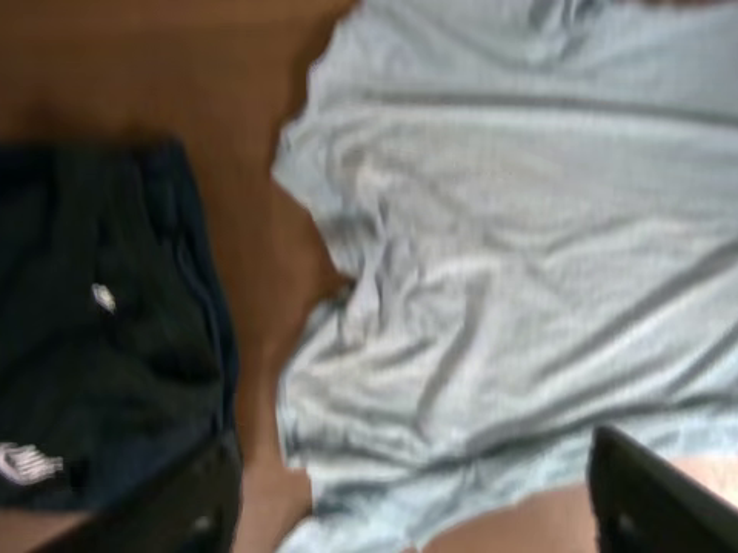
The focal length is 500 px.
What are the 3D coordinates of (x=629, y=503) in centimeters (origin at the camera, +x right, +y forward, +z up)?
(4.1, 7.4, -3.5)

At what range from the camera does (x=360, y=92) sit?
0.381 meters

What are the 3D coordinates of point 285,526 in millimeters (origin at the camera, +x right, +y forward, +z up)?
(-65, 398, -196)

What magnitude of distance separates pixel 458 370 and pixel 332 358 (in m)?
0.098

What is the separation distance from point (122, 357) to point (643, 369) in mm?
376

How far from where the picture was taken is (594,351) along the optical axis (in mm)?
381

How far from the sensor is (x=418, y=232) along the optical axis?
38.3cm

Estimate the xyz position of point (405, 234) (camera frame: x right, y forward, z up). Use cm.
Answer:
(2.9, 38.4, 3.2)

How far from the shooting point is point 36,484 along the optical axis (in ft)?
1.112

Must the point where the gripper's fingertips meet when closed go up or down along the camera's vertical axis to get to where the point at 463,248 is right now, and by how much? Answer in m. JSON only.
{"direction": "up", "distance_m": 0.056}

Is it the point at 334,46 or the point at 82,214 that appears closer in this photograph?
the point at 82,214

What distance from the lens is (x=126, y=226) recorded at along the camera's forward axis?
0.324m

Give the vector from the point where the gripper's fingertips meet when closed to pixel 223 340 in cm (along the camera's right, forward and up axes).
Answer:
(-10.9, 26.5, -1.1)

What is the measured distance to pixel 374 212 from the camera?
0.383 meters

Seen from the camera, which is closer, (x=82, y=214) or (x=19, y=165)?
(x=82, y=214)

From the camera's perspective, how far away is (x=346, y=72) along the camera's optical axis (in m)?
0.380

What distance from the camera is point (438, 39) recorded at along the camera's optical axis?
1.234 ft

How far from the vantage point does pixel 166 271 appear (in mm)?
324

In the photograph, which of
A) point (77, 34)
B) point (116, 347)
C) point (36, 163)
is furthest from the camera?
point (77, 34)

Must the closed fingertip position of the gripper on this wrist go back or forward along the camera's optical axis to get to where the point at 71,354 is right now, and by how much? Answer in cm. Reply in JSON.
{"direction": "forward", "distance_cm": 22.3}

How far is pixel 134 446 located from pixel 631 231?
388mm

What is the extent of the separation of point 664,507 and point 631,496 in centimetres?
1.1

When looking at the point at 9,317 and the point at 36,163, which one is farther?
the point at 36,163

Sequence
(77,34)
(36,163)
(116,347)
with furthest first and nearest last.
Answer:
(77,34), (36,163), (116,347)

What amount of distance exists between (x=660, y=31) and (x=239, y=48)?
1.068ft

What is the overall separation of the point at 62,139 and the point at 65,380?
0.185 meters

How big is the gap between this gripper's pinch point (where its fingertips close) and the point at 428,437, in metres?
0.310
